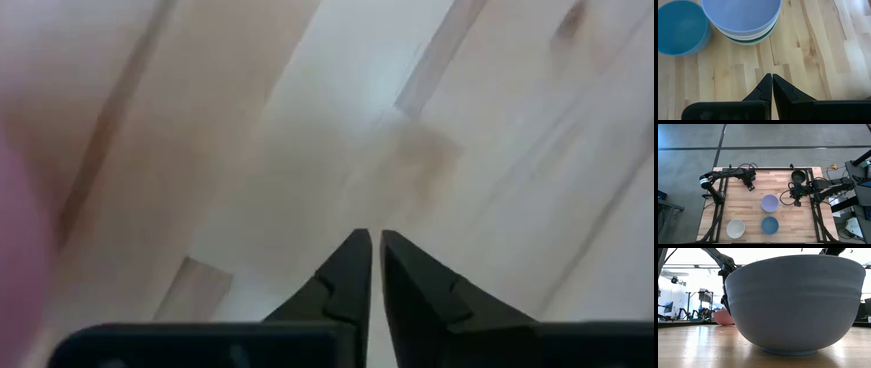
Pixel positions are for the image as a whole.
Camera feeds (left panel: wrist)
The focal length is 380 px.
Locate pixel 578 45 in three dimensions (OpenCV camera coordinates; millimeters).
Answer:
(107, -59, 153)

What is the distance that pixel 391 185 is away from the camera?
0.16 meters

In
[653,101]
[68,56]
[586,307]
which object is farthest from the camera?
[586,307]

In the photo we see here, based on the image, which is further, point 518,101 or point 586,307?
point 586,307

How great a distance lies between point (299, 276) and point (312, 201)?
0.04 m

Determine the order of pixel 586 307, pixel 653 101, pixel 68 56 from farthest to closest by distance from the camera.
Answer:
pixel 586 307 > pixel 653 101 > pixel 68 56

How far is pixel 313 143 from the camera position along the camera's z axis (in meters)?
0.15

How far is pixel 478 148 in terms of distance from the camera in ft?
0.53

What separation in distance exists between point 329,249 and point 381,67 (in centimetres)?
7.9

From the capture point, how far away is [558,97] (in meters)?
0.16

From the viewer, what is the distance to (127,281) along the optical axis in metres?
0.16

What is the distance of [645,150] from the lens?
167 mm

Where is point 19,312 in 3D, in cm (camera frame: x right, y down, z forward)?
(-12.6, 5.3, 15.9)

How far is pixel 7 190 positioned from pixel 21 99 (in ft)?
0.12

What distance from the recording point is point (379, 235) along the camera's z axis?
0.542ft

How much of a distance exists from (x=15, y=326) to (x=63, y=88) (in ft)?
0.33

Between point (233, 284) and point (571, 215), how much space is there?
0.520 feet

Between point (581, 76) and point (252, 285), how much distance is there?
0.557ft

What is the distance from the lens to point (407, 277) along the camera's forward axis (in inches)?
2.89

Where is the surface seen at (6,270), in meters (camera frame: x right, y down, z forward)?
(-0.127, 0.035, 0.154)

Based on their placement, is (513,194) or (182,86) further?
(513,194)

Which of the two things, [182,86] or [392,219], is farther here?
[392,219]

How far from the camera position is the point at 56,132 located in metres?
0.14
